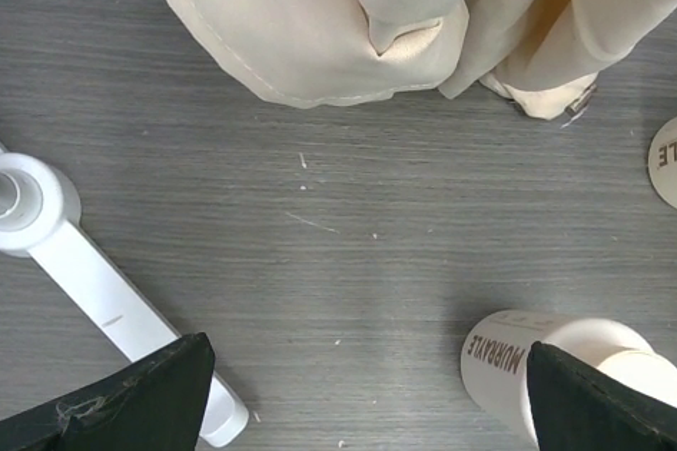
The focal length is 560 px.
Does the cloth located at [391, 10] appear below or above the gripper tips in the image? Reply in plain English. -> The cloth located at [391, 10] appears above the gripper tips in the image.
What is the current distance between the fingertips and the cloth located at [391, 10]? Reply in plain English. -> Approximately 8.2 cm.
